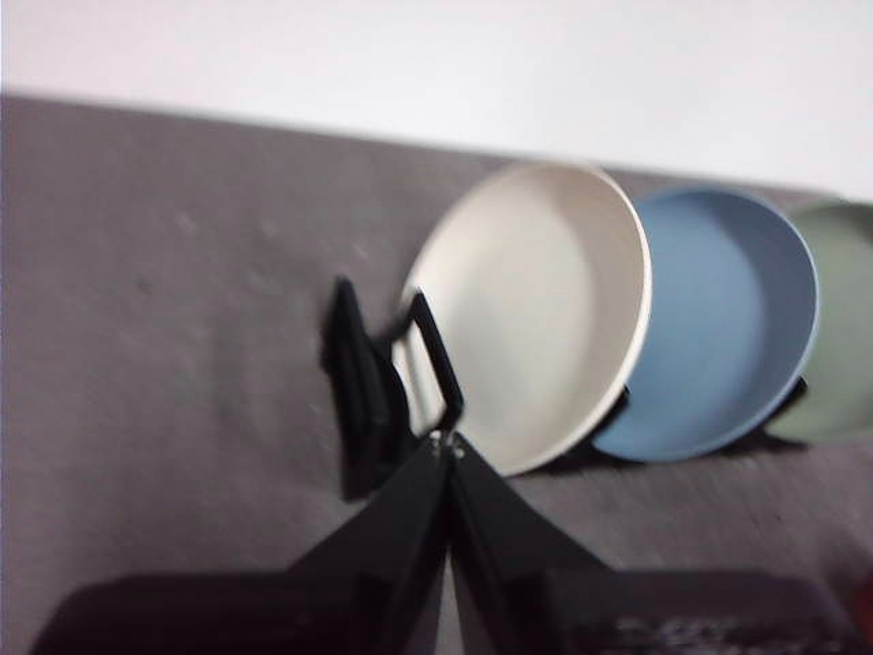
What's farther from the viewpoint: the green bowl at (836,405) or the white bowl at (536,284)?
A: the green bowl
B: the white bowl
A
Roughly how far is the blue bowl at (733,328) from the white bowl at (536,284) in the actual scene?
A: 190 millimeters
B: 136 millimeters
B
